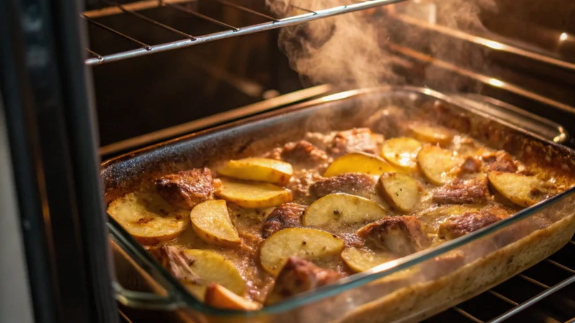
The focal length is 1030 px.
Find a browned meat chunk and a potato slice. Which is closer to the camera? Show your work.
Browned meat chunk: at (299, 279), depth ≈ 64.2 cm
Potato slice: at (298, 247), depth ≈ 71.6 cm
Depths: 64.2 < 71.6
Closer to the camera: browned meat chunk
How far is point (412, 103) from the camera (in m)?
0.94
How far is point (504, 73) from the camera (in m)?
0.90
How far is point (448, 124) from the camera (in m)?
0.92
